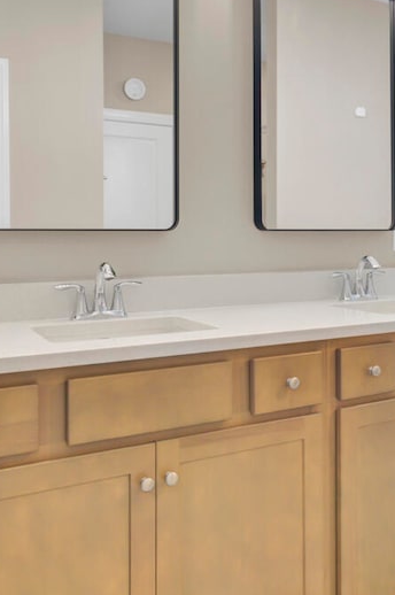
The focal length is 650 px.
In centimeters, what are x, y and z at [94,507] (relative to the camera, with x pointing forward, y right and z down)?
(137, -20, 42)

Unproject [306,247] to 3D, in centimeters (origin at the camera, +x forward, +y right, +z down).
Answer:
(224, 38, -18)

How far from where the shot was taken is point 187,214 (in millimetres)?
2029

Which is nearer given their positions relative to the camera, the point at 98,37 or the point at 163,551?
the point at 163,551

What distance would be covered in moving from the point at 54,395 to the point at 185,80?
1.12m

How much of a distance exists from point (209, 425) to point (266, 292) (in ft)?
2.46

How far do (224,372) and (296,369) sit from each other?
0.64 feet

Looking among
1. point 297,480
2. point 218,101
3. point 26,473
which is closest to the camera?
point 26,473

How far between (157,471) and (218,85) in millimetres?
1226

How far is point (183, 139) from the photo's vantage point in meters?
2.01

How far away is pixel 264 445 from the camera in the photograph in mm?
1542

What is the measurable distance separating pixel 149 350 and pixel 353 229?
1.19m

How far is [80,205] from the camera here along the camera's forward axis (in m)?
1.87

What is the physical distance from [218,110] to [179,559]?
4.29 ft

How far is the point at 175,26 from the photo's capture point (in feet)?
6.37

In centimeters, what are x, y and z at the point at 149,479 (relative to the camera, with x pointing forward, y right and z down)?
(141, -10, 38)

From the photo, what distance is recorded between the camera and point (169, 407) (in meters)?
1.42

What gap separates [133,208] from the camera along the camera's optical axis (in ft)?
6.35

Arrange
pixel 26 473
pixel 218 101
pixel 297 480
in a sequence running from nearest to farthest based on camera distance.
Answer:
pixel 26 473 < pixel 297 480 < pixel 218 101

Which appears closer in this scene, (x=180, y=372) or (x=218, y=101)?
(x=180, y=372)

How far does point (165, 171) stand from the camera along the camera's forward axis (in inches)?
77.8

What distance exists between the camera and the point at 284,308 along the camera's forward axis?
2.01 m

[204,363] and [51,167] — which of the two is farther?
[51,167]
